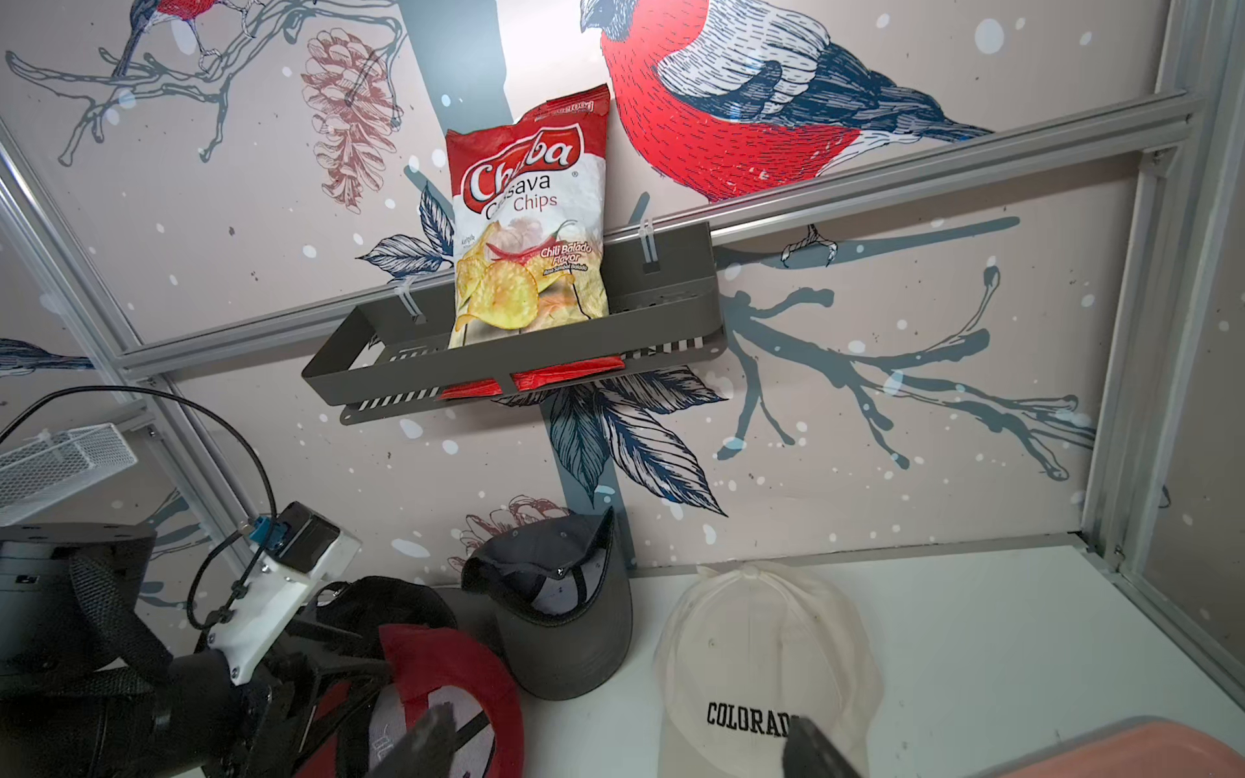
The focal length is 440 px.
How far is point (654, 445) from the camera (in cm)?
60.4
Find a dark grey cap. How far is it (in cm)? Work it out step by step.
Location: (551, 571)
Endpoints: (496, 620), (630, 595)
Span in the image = sqrt((630 - 496)**2 + (620 - 595)**2) = 136 px
Real span ~ 16.5 cm
Depth = focal length * real span / span in the image = 440 * 16.5 / 136 = 53.4 cm
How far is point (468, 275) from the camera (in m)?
0.407
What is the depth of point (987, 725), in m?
0.374
